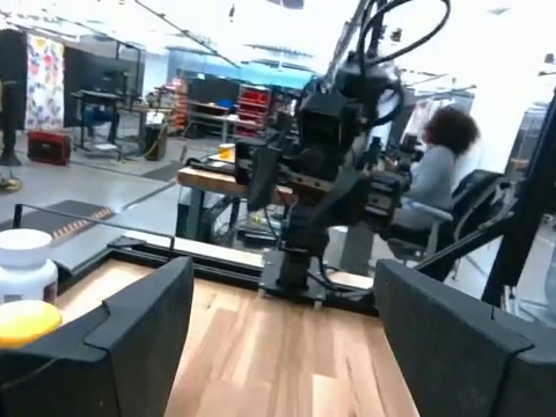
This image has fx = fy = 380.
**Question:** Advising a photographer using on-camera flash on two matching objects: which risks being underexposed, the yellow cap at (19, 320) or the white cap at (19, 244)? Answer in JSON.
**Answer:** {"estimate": "the white cap"}

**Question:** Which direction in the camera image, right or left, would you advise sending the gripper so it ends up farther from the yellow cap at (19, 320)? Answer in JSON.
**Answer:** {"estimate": "right"}

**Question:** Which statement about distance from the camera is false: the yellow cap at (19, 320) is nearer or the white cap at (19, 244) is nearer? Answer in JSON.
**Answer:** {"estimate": "the white cap is nearer"}

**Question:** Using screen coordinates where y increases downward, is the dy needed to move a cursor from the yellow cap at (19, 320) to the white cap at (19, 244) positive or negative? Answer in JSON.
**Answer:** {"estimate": "negative"}

